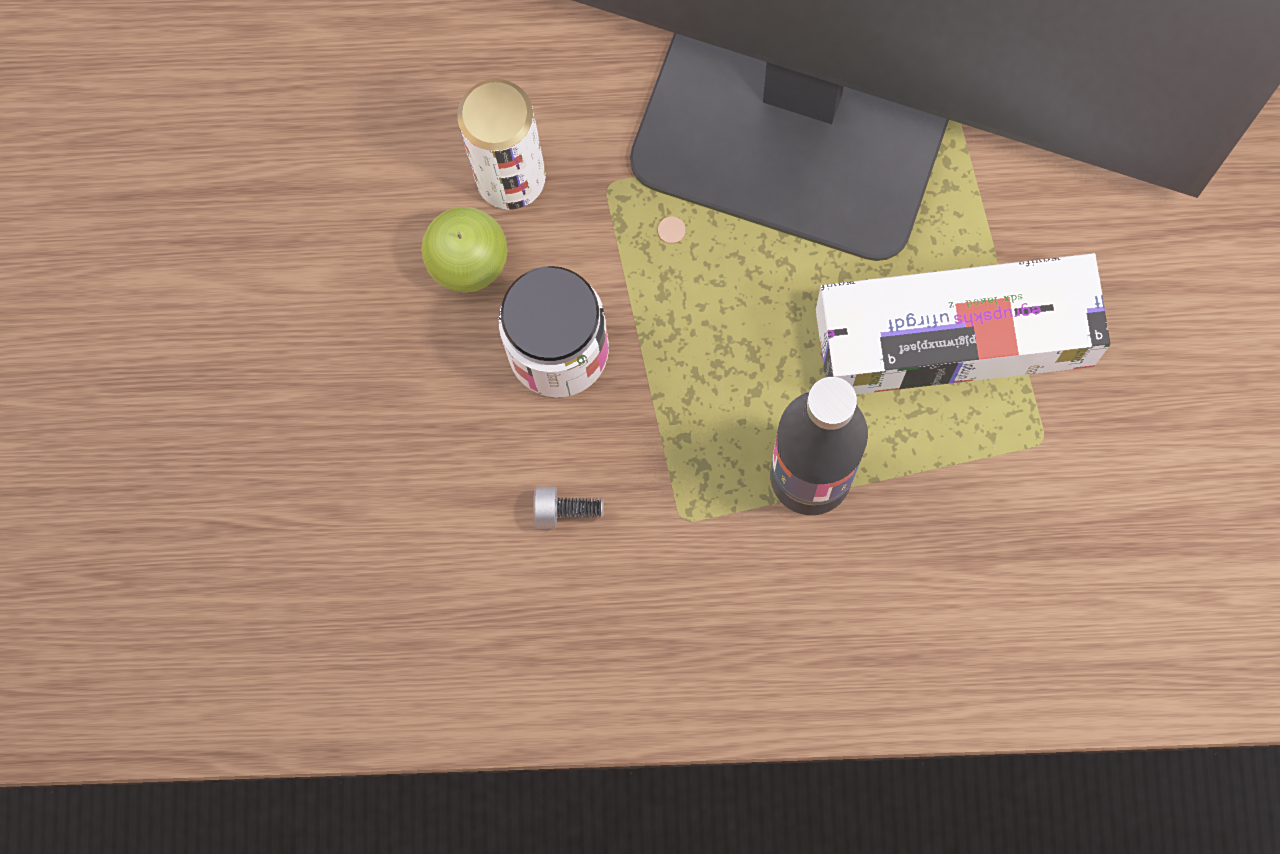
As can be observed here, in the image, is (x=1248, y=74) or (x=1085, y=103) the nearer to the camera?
(x=1248, y=74)

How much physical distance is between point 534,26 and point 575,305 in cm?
27.6

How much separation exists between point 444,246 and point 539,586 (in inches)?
10.08

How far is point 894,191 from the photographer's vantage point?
60.52 inches

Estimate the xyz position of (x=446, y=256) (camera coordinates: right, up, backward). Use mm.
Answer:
(-140, 124, -1488)

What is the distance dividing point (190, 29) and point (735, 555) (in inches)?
23.18

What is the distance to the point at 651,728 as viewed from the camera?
1.46 m

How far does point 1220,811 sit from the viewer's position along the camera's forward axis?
7.075 feet

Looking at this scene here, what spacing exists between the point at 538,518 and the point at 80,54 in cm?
51.9

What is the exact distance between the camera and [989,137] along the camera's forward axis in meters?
1.56

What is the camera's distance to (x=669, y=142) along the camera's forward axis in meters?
1.55

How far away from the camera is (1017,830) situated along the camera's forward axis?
215.7cm

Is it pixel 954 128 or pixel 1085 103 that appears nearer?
pixel 1085 103

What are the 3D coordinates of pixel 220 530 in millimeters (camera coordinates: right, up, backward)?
(-307, -76, -1502)

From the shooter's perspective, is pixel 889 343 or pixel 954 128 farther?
pixel 954 128

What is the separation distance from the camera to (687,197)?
1541mm

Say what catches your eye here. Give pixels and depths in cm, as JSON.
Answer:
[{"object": "bottle", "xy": [818, 448], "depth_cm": 133.0}, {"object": "can", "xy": [502, 143], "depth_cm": 142.3}]

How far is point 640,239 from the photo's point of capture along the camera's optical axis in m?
1.54
